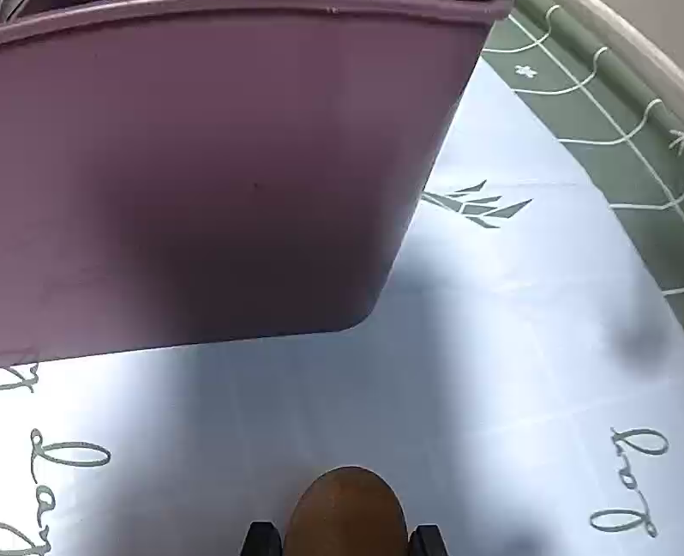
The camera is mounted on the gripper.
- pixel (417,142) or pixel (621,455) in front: pixel (417,142)
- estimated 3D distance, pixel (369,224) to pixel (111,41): 0.073 metres
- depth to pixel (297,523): 0.113 metres
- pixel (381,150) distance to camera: 0.106 metres
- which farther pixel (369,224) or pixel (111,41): pixel (369,224)
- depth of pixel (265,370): 0.149 metres
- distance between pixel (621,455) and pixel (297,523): 0.107 metres
